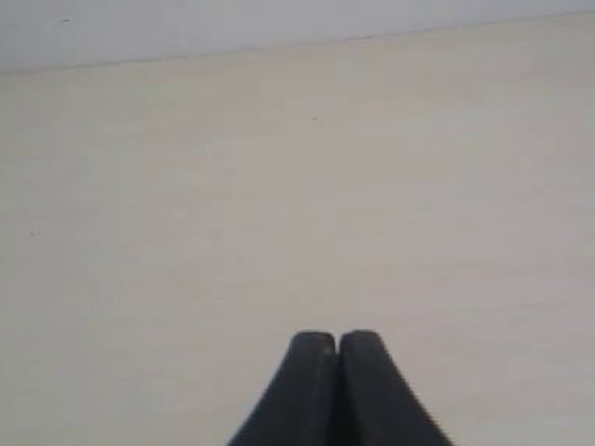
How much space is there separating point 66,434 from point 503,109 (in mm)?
381

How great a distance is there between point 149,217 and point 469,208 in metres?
0.199

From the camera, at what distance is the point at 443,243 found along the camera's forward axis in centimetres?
43.8

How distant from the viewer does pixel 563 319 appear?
1.255 ft

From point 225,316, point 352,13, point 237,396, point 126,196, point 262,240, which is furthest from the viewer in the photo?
point 352,13

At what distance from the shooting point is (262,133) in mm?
561

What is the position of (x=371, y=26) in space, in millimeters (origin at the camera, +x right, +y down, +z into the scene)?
(69, -182, 693)

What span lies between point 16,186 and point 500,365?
339 mm

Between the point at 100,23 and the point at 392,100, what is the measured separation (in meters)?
0.272

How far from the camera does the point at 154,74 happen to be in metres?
0.659

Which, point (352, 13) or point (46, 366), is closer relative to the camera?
point (46, 366)

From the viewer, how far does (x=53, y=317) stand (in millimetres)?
411

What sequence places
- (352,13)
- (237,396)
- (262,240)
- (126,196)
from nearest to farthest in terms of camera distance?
1. (237,396)
2. (262,240)
3. (126,196)
4. (352,13)

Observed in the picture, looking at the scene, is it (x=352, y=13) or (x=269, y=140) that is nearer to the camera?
(x=269, y=140)

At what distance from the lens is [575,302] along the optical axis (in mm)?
392

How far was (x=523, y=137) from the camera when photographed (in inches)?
20.86

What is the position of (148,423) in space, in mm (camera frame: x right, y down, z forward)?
(-66, 89, 349)

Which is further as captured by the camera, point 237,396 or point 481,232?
point 481,232

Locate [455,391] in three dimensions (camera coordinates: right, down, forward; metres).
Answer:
(0.073, 0.077, 0.351)

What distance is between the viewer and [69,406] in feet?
1.183

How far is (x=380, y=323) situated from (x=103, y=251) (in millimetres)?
174

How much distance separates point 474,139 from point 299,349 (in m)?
0.448

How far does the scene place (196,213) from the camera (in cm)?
48.2
